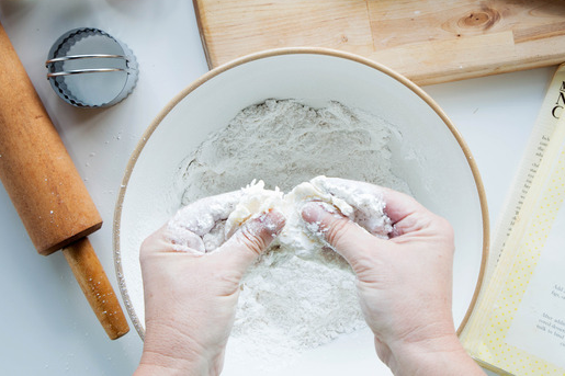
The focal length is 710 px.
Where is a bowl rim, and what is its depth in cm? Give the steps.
Position in the image: (286, 53)
Opposite edges: (128, 164), (467, 151)
Apparent size = √((467 - 128)² + (164 - 151)²) = 339 px
Real size ≈ 22.3 cm
Distance from the camera = focal length × real size / apparent size = 710 × 22.3 / 339 = 46.7 cm
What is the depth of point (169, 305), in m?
0.42
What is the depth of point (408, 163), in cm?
53.1
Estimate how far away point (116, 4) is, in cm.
57.7
